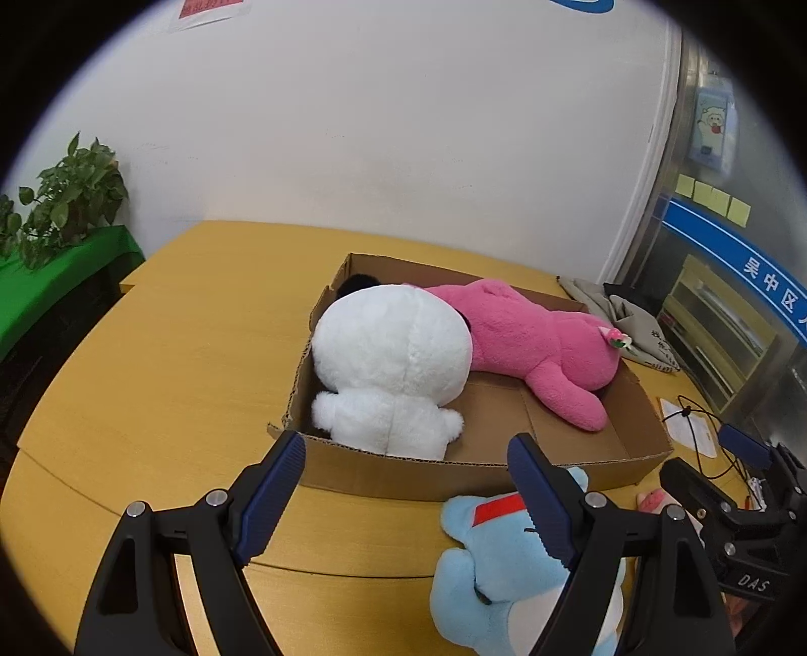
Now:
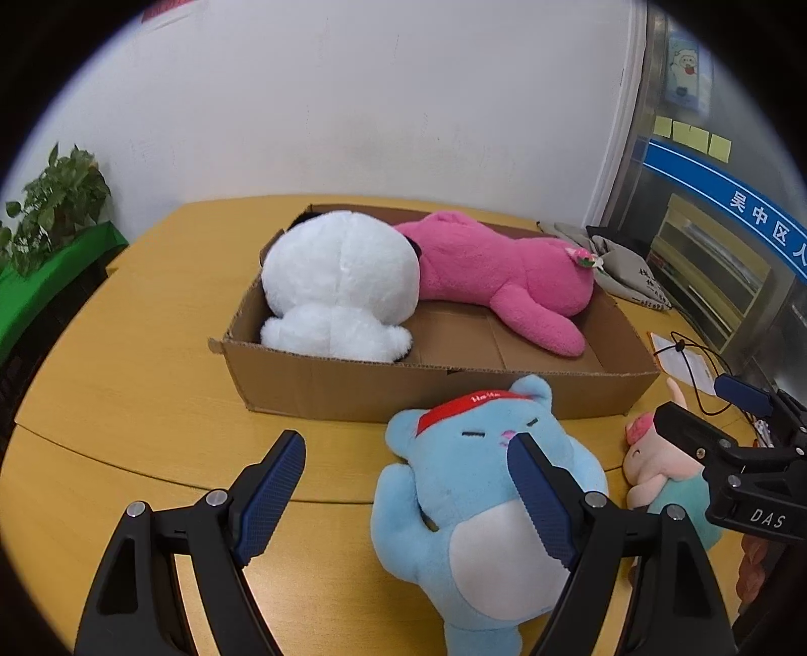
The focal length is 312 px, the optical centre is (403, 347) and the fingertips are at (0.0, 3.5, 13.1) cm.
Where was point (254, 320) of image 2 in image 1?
[305, 392]
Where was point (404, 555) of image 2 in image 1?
[465, 627]
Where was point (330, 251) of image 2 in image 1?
[399, 339]
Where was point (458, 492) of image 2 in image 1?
[517, 577]
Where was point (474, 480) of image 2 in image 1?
[531, 568]
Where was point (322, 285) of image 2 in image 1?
[389, 373]
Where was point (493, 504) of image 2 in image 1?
[547, 588]
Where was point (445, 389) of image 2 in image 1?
[500, 479]
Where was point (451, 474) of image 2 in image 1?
[511, 563]
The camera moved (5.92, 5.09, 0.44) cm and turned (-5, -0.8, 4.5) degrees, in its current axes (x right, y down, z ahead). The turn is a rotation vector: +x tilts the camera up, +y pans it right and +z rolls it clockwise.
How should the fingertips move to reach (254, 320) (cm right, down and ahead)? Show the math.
Same point in image 1: (305, 392)
Lens distortion: too large to triangulate
Estimated depth ≈ 27.1 cm
Right of the camera ≈ -14.1 cm
Down from the camera ≈ -2.6 cm
From the fingertips = (right, down, depth) - fingertips = (-14.1, -2.6, 27.1) - (0.0, 3.5, 13.1) = (-14.1, -6.1, 14.0) cm
If I closed now, would that point be between the fingertips? no
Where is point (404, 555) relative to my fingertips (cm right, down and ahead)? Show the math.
Same point in image 1: (465, 627)
Lens distortion: too large to triangulate
Estimated depth ≈ 16.0 cm
Right of the camera ≈ 0.1 cm
Down from the camera ≈ 12.7 cm
From the fingertips = (right, down, depth) - fingertips = (0.1, 12.7, 16.0) - (0.0, 3.5, 13.1) = (0.1, 9.2, 2.9) cm
If I closed now, would that point be between the fingertips? no
